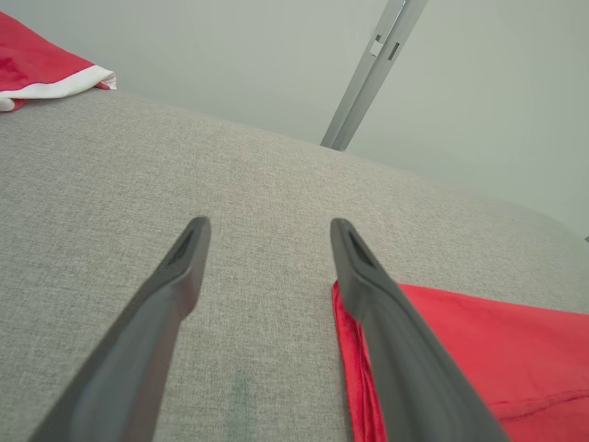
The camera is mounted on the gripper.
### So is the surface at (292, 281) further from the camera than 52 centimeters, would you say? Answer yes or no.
no

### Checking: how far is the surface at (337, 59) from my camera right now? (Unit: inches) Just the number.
25.0

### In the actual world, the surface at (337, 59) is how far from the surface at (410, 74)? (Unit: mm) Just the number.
173

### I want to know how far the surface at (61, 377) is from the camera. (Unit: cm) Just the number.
12.5

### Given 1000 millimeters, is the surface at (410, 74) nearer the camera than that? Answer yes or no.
yes

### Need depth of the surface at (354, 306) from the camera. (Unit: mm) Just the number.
87

